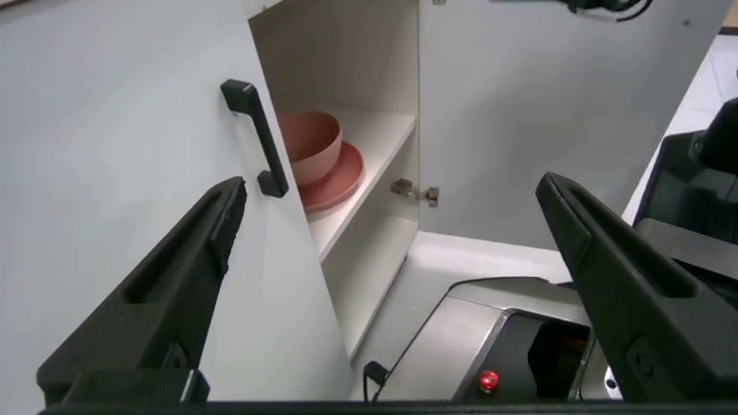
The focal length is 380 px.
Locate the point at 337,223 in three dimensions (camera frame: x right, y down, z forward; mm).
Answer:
(-43, 22, 513)

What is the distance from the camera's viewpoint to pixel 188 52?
23.3cm

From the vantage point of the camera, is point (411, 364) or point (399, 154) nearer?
point (411, 364)

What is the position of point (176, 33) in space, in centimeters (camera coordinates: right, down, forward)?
(-11.3, -10.2, 22.3)

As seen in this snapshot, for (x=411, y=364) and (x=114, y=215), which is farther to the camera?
(x=411, y=364)

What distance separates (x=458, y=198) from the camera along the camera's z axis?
77.1 cm

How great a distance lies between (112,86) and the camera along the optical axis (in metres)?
0.196

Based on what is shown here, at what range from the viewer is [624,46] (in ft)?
1.711

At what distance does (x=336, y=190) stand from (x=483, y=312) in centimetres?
29.4

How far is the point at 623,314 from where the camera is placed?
87 millimetres

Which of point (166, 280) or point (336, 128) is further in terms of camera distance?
point (336, 128)

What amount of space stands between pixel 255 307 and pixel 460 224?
561 mm

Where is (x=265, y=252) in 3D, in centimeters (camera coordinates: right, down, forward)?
(-9.3, 4.1, 34.5)

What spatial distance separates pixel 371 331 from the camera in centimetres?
81.6

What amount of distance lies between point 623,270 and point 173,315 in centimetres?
9.9

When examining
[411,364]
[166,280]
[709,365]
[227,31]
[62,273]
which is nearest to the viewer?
[709,365]

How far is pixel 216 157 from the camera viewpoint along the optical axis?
0.270 m

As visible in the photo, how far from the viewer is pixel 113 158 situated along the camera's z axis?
0.205 metres

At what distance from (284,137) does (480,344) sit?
428 millimetres

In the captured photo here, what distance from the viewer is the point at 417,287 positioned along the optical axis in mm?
886

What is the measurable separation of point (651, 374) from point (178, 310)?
0.099 metres

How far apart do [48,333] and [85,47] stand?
145mm

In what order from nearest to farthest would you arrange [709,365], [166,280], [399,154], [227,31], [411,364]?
[709,365] < [166,280] < [227,31] < [411,364] < [399,154]
